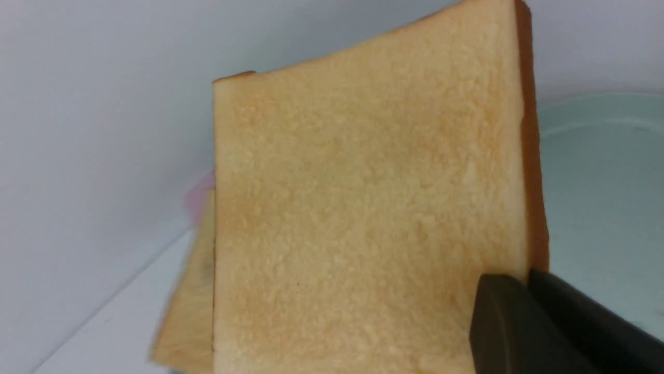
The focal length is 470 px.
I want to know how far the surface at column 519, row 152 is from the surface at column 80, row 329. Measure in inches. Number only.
16.8

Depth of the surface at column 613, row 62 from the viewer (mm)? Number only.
305

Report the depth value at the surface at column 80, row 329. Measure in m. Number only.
0.418

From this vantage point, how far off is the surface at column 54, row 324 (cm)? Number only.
41.5

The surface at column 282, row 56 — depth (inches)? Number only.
12.3

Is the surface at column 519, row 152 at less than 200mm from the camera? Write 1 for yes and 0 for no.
1

